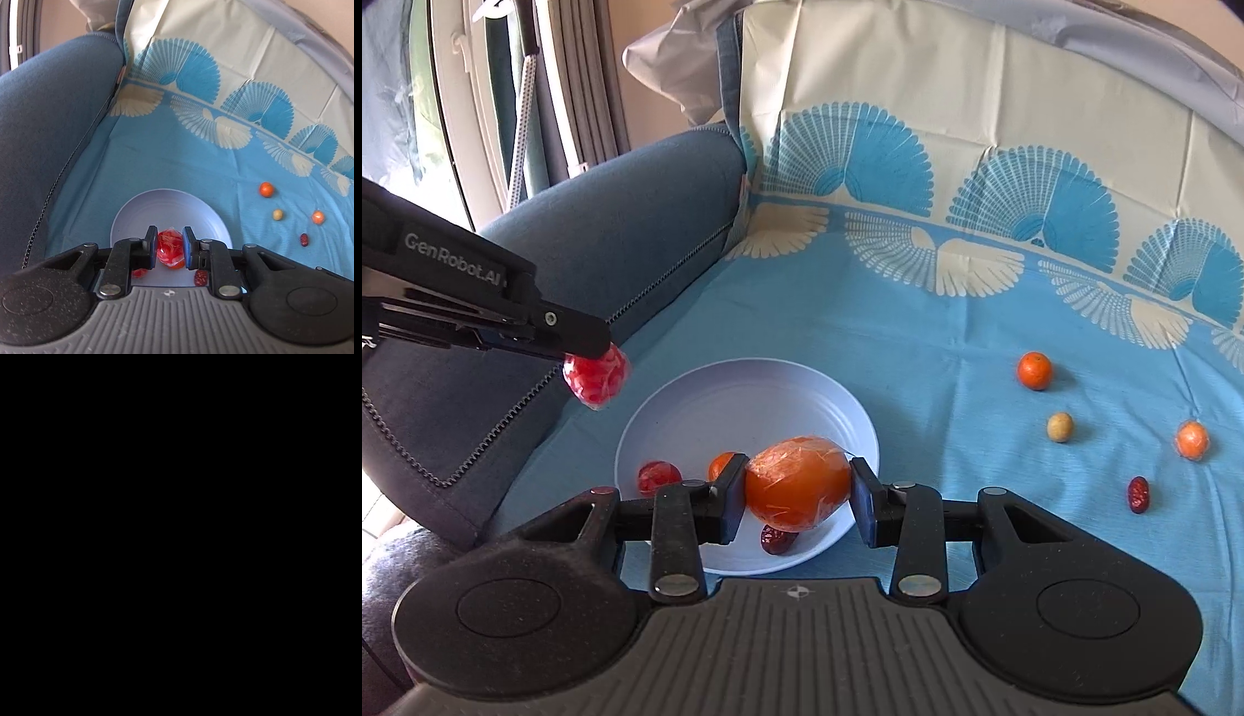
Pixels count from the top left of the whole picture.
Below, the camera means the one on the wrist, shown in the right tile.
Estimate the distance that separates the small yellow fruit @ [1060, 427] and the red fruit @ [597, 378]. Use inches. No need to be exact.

Straight line: 14 inches.

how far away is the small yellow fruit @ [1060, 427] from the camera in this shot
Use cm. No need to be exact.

Its depth is about 31 centimetres.

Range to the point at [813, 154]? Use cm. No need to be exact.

It's 56 centimetres away.

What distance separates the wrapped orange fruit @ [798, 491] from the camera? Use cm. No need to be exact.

I'd estimate 12 centimetres.

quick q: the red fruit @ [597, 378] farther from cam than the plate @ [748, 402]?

no

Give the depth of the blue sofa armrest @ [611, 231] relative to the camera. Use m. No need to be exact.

Close to 0.39 metres.

